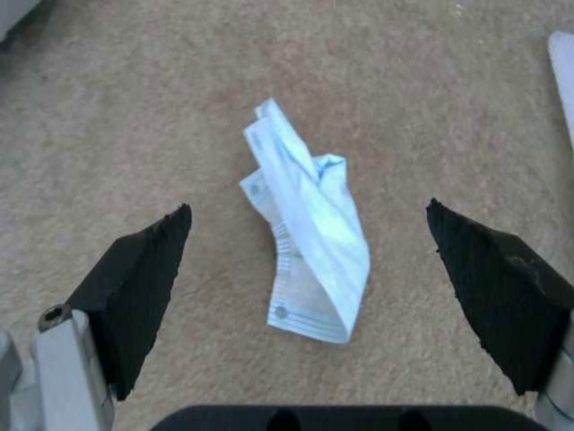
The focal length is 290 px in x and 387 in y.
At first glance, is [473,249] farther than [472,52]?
No

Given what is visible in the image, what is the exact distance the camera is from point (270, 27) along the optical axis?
258 millimetres

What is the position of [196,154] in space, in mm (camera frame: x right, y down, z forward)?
(-68, -35, 218)

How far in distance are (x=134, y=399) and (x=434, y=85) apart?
287 millimetres

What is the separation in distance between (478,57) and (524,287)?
0.837 ft

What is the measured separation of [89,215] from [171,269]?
130 mm

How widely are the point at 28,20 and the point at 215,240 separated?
8.56 inches

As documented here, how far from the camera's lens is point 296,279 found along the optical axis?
0.603 feet

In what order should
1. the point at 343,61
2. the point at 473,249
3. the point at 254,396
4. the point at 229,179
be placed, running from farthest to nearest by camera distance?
the point at 343,61
the point at 229,179
the point at 254,396
the point at 473,249

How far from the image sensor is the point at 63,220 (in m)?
0.194

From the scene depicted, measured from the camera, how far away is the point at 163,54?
0.242 meters

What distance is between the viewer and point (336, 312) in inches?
6.96

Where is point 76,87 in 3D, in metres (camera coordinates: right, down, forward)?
(-0.165, -0.075, 0.226)

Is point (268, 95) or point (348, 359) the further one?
point (268, 95)

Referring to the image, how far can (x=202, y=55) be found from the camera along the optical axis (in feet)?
0.800

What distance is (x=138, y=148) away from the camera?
0.217 metres

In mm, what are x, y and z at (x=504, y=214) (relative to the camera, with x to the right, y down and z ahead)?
(168, -1, 224)

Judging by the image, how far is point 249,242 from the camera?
201mm

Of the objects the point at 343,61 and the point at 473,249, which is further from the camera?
the point at 343,61

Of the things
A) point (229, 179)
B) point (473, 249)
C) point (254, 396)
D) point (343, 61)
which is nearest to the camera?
point (473, 249)

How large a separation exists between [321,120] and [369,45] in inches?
3.06

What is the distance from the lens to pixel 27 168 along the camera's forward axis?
0.665ft

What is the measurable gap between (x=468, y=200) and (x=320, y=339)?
14.3 cm
